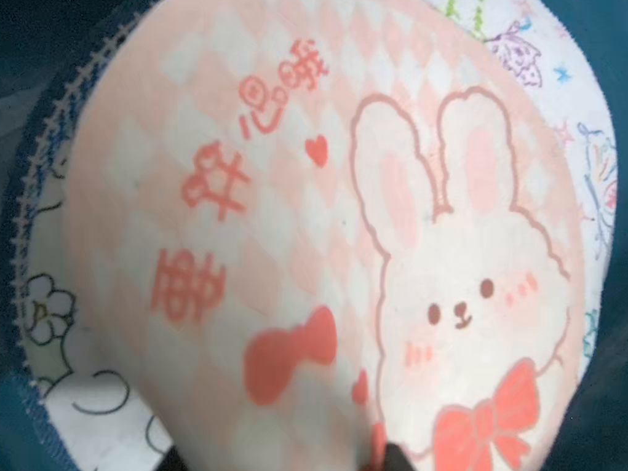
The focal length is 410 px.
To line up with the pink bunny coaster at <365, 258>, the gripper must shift right.
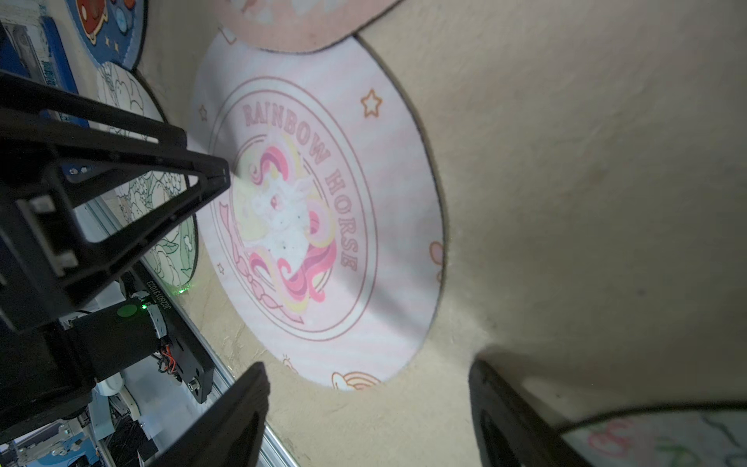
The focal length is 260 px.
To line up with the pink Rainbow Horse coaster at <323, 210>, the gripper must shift left.
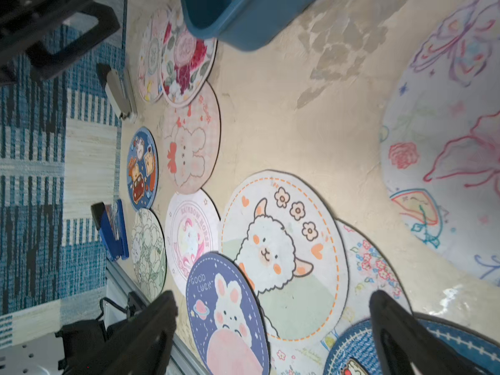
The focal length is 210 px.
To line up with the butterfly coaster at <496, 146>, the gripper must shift right.
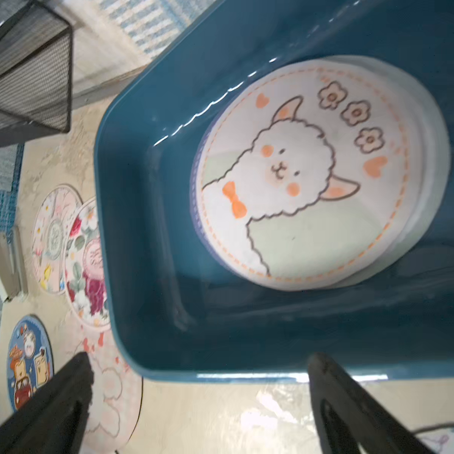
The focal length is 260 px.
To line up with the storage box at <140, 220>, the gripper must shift left.
